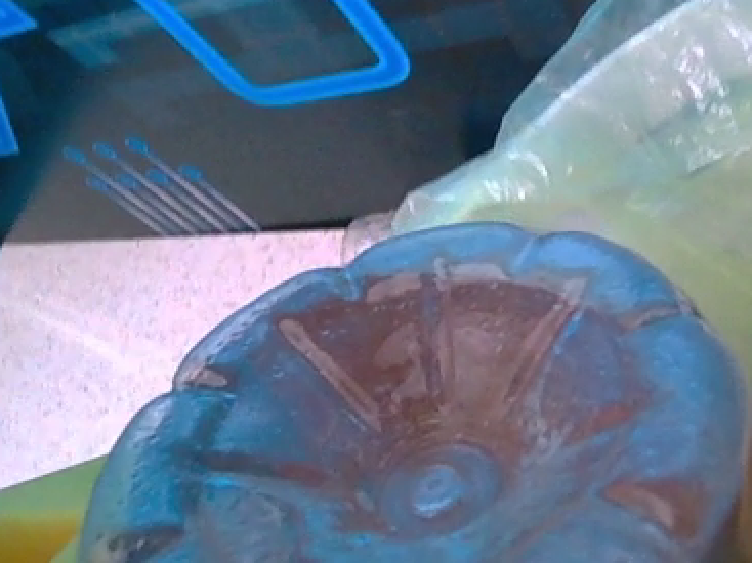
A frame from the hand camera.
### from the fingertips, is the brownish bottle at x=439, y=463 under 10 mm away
No

